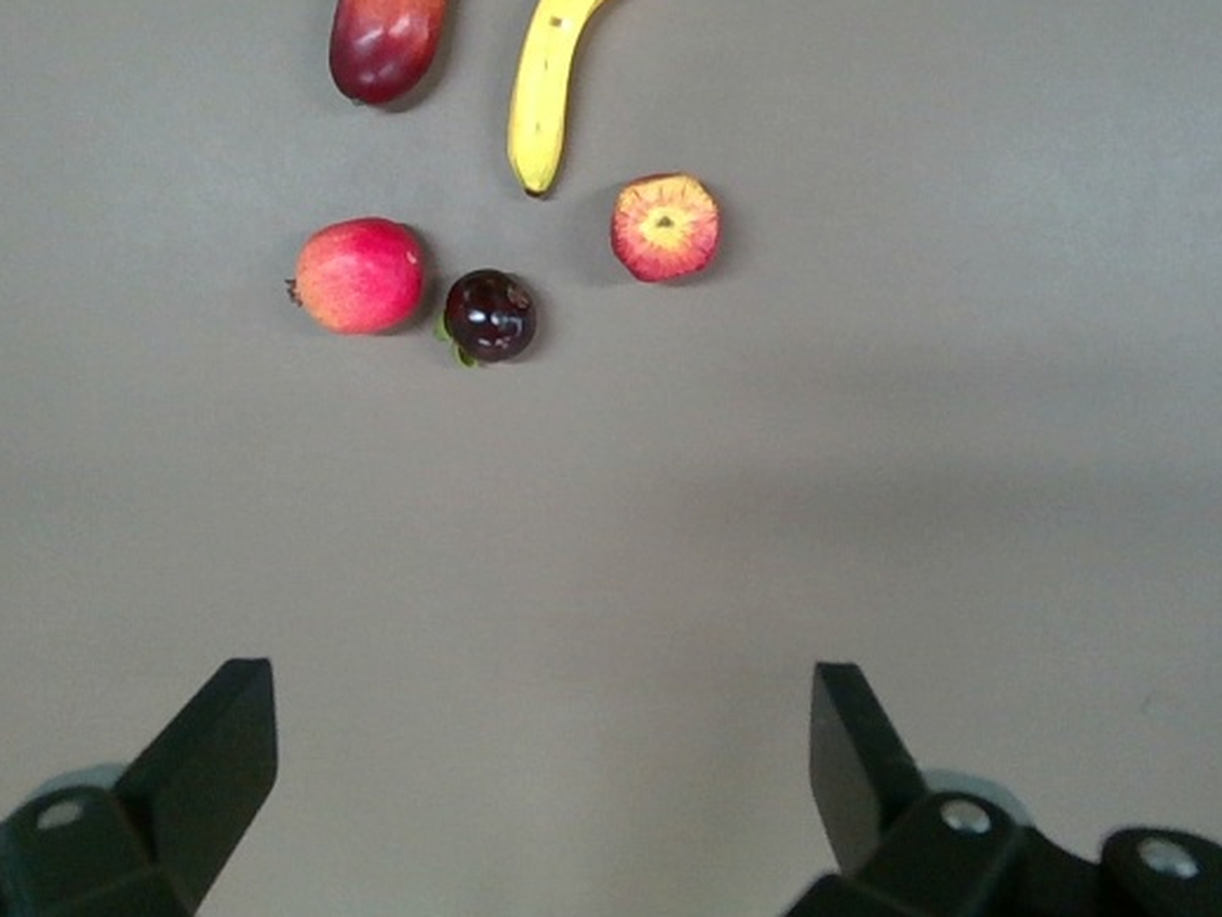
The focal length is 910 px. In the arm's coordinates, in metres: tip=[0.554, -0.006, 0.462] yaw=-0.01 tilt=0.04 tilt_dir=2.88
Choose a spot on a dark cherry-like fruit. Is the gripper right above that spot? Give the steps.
Dark cherry-like fruit: pixel (489, 309)
Where the gripper would land: (613, 402)
Gap right in the image ~ -0.075 m
Gap up in the image ~ 0.067 m
Image right, in the arm's axes = (cos(yaw), sin(yaw)) = (cos(-0.01), sin(-0.01)) = (1.000, -0.010)
Image up, in the arm's axes = (-sin(yaw), cos(yaw)) = (0.010, 1.000)
Move = gap right * image right + gap up * image up = -0.075 * (1.000, -0.010) + 0.067 * (0.010, 1.000) = (-0.074, 0.068) m
Goal = tip + move = (0.554, -0.006) + (-0.074, 0.068) = (0.480, 0.062) m
Distance to move = sqrt((-0.074)**2 + 0.068**2) = 0.100 m
Lined up (within 0.02 m)? 0.100 >= 0.02, so no
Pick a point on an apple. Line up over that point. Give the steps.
Apple: pixel (668, 224)
Where the gripper would land: (613, 402)
Gap right in the image ~ 0.038 m
Gap up in the image ~ 0.115 m
Image right, in the arm's axes = (cos(yaw), sin(yaw)) = (cos(-0.01), sin(-0.01)) = (1.000, -0.010)
Image up, in the arm's axes = (-sin(yaw), cos(yaw)) = (0.010, 1.000)
Move = gap right * image right + gap up * image up = 0.038 * (1.000, -0.010) + 0.115 * (0.010, 1.000) = (0.039, 0.115) m
Goal = tip + move = (0.554, -0.006) + (0.039, 0.115) = (0.593, 0.109) m
Distance to move = sqrt(0.039**2 + 0.115**2) = 0.121 m
Already lined up (within 0.02 m)? 0.121 >= 0.02, so no
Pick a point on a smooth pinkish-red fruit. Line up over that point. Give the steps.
Smooth pinkish-red fruit: pixel (360, 271)
Where the gripper would land: (613, 402)
Gap right in the image ~ -0.151 m
Gap up in the image ~ 0.092 m
Image right, in the arm's axes = (cos(yaw), sin(yaw)) = (cos(-0.01), sin(-0.01)) = (1.000, -0.010)
Image up, in the arm's axes = (-sin(yaw), cos(yaw)) = (0.010, 1.000)
Move = gap right * image right + gap up * image up = -0.151 * (1.000, -0.010) + 0.092 * (0.010, 1.000) = (-0.150, 0.094) m
Goal = tip + move = (0.554, -0.006) + (-0.150, 0.094) = (0.404, 0.088) m
Distance to move = sqrt((-0.150)**2 + 0.094**2) = 0.177 m
Already lined up (within 0.02 m)? 0.177 >= 0.02, so no
